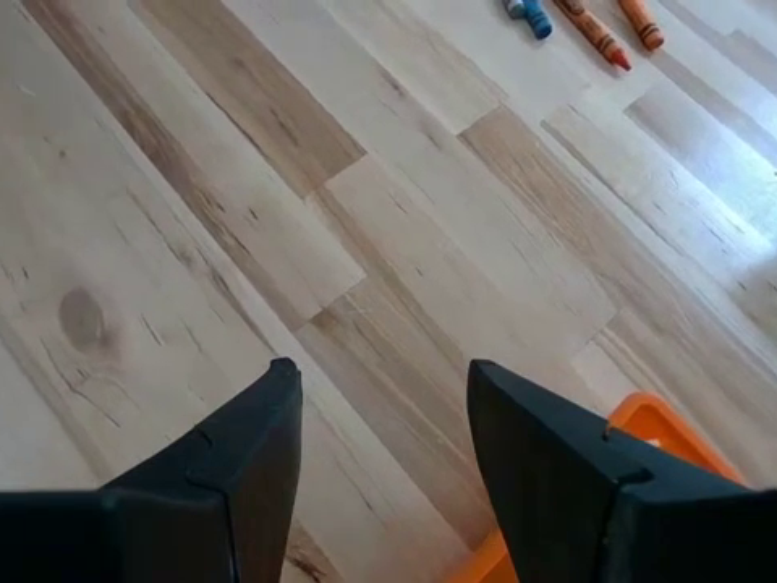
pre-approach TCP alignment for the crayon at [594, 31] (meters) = right: 0.14 and up: 0.09
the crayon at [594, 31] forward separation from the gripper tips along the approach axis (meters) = 0.24
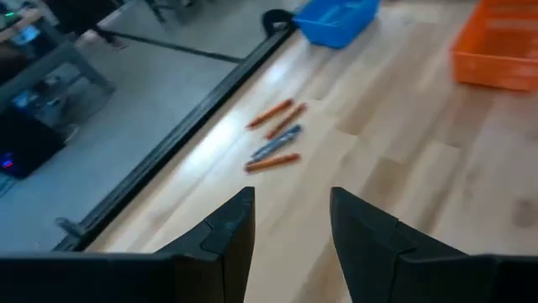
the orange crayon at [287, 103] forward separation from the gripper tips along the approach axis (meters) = 0.39
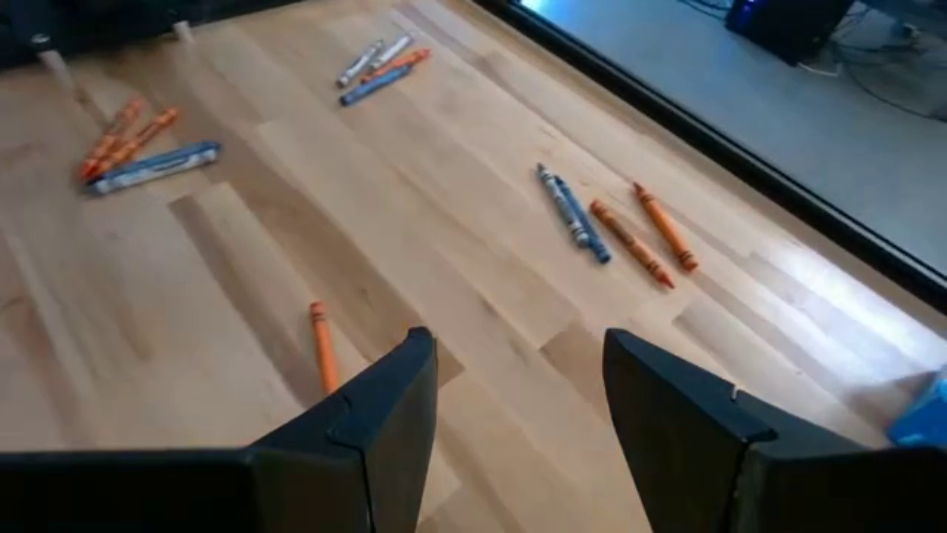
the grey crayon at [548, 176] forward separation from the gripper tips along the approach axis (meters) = 0.30
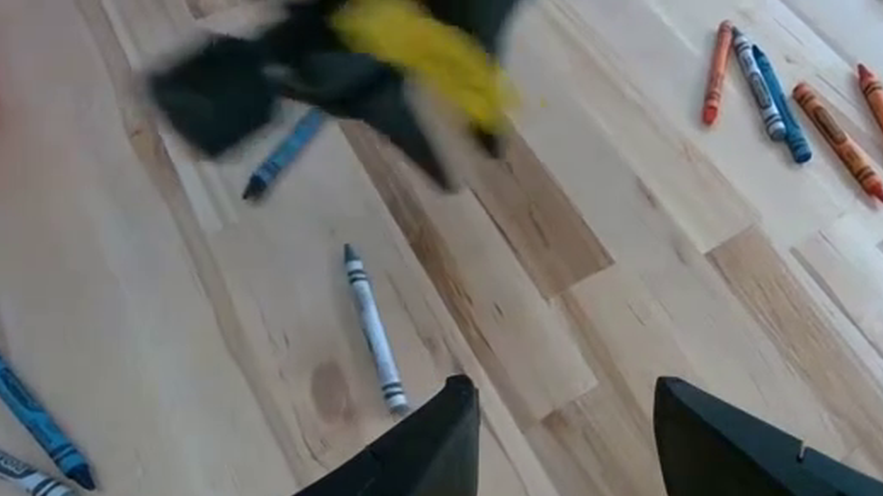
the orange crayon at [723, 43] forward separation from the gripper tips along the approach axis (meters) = 0.29
